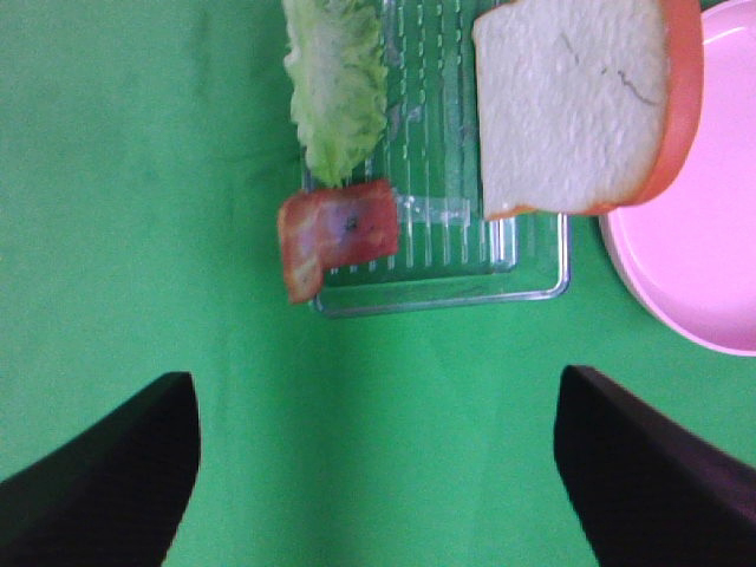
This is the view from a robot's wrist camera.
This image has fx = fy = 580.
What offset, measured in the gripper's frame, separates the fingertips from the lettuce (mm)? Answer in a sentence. The fingertips need to go 19 mm to the left, 57 mm up and 229 mm forward.
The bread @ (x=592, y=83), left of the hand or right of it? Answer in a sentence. That's right.
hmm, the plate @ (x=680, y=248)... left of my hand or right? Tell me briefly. Hmm, right.
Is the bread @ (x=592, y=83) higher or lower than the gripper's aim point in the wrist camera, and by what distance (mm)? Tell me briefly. A correction of 54 mm up.
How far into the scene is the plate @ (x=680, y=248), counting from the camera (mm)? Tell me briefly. Around 364 mm.
